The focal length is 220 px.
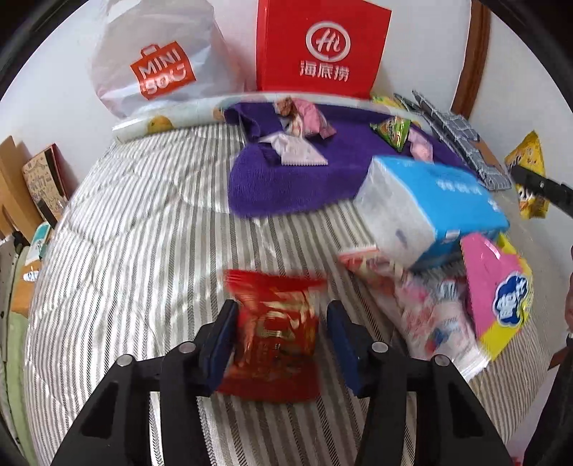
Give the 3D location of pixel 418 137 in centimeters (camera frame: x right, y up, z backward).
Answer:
(20.5, 17.0, -25.6)

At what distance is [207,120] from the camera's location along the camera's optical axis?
0.927 ft

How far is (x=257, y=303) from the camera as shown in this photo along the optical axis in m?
0.101

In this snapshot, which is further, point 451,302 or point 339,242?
point 339,242

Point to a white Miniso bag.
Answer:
(158, 61)

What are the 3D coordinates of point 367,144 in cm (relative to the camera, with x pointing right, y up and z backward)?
(12.5, 15.4, -28.2)

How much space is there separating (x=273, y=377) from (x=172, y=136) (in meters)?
0.337

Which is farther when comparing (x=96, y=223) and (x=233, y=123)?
(x=233, y=123)

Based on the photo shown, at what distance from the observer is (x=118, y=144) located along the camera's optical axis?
26.0 centimetres

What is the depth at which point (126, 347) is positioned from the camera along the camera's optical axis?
102mm

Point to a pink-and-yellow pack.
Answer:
[498, 298]

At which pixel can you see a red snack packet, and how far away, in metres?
(276, 333), 0.092 metres

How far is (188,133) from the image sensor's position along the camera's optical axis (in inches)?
11.03

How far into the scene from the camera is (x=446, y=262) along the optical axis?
0.493 feet

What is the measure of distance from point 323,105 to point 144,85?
29.4 centimetres

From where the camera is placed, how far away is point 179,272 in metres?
0.141

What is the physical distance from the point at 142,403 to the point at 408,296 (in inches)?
5.41

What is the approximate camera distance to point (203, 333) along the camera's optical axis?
82 mm

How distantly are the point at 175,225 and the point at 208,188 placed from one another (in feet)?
0.176

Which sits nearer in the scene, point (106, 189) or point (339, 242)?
point (339, 242)

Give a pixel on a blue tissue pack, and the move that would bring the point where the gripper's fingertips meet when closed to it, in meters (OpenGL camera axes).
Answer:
(430, 204), offset (0.097, 0.064, 0.012)
